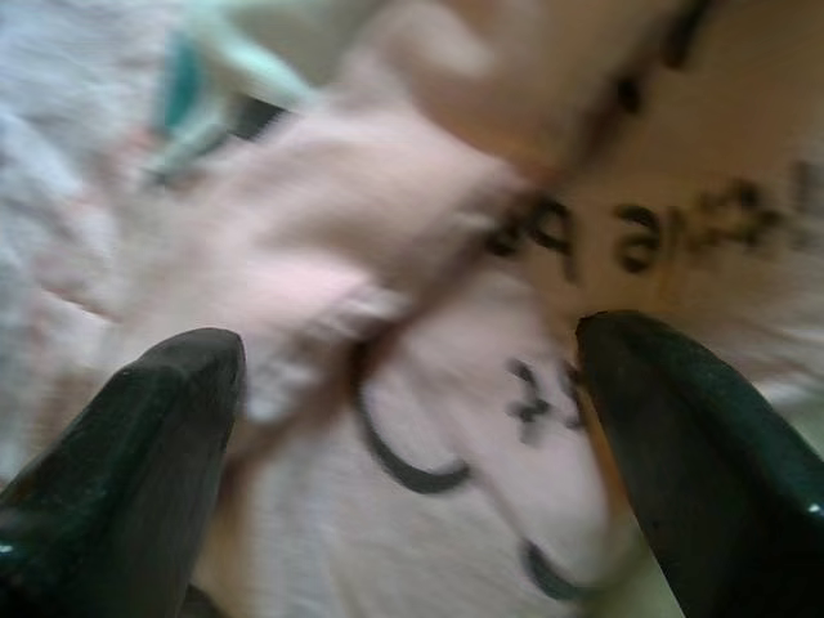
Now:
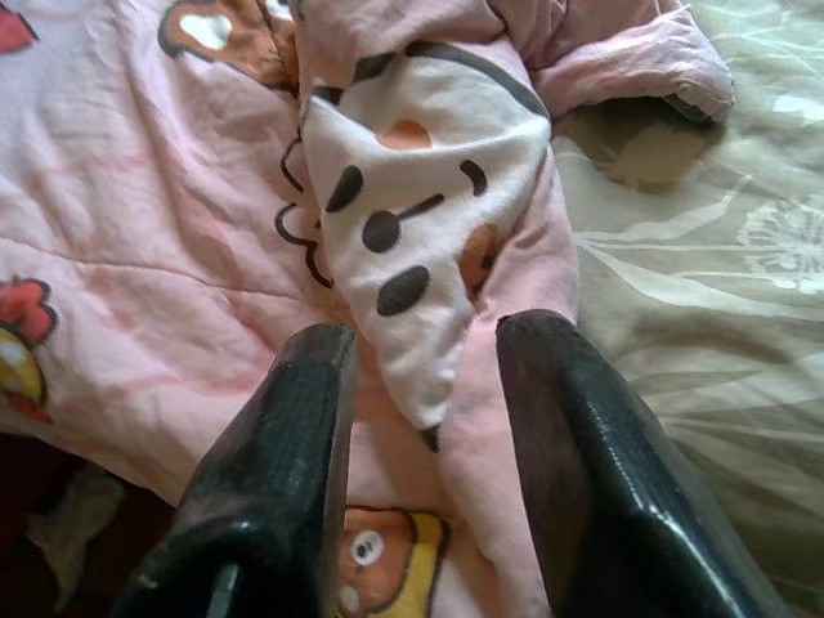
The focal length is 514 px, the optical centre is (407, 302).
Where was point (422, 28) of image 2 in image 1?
out of view
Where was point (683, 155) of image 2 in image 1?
out of view
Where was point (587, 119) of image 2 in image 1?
out of view
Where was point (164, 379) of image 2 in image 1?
out of view
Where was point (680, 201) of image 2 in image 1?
out of view
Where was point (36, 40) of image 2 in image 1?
out of view
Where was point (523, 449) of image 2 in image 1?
on the gripper
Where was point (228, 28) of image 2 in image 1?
out of view
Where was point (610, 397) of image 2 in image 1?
on the gripper
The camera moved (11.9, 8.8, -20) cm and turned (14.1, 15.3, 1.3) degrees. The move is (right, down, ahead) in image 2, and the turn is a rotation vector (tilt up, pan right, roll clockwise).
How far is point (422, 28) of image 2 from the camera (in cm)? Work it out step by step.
In image 1: out of view, so can't triangulate
Depth by eye ≈ 24.5 cm
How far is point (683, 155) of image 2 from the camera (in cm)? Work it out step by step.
In image 1: out of view, so can't triangulate
Depth by eye ≈ 27.1 cm
